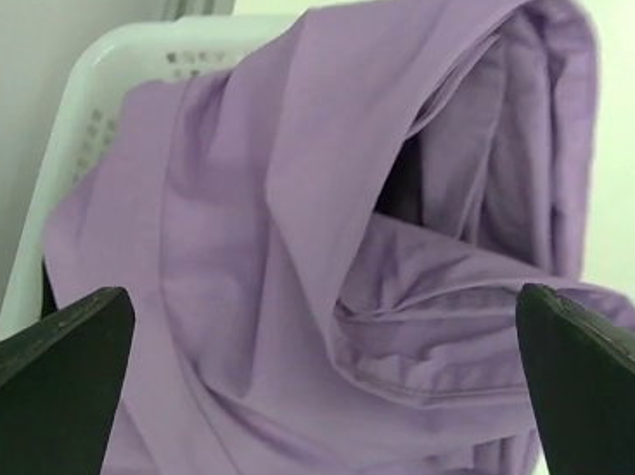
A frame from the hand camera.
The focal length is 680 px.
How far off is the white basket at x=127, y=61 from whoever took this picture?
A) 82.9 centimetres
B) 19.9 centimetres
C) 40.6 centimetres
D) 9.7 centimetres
C) 40.6 centimetres
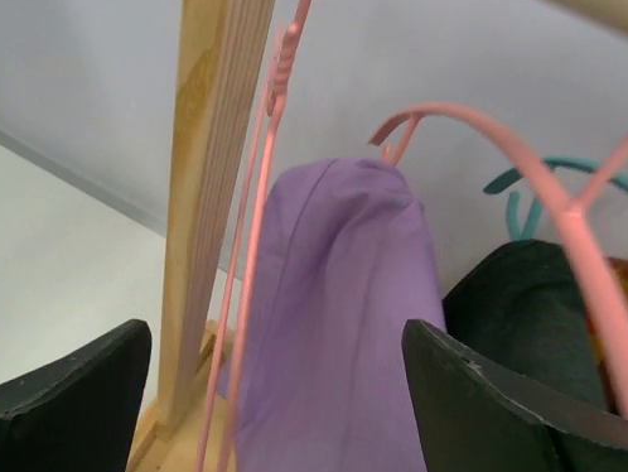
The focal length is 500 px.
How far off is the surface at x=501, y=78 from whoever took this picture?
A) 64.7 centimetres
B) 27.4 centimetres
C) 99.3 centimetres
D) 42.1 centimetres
D) 42.1 centimetres
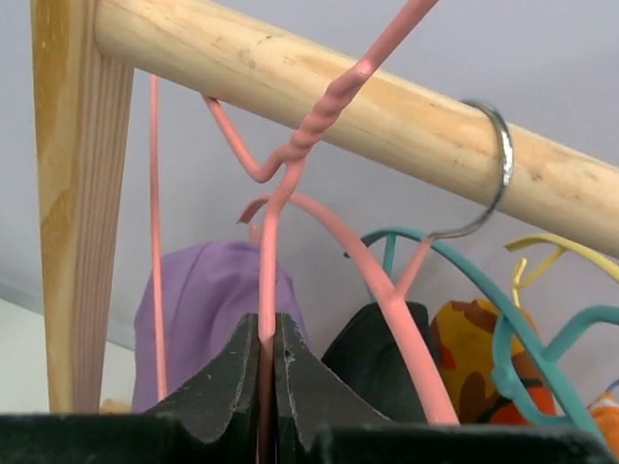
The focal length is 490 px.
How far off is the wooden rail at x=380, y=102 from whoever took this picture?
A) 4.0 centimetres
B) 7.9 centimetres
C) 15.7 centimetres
C) 15.7 centimetres
